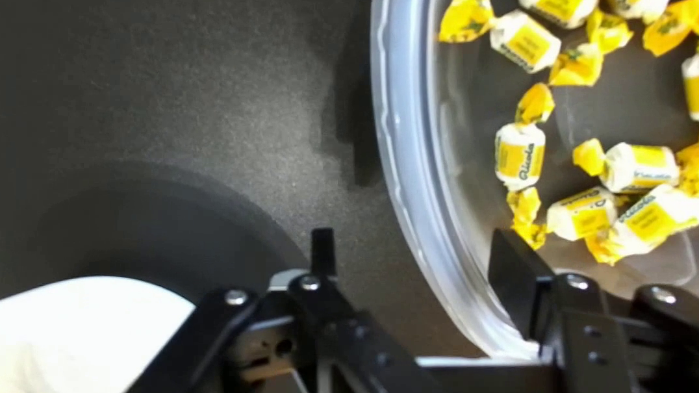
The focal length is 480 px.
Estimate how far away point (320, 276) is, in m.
0.127
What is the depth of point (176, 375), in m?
0.090
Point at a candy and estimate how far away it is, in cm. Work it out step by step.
Pixel: (583, 214)
Opposite edges: (574, 195), (590, 235)
Span in pixels = √((590 − 574)² + (235 − 195)²) = 43 px
Actual span ≈ 1.7 cm
Distance from the camera = focal length × actual span / span in pixels = 480 × 1.7 / 43 = 19.0 cm
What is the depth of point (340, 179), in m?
0.206
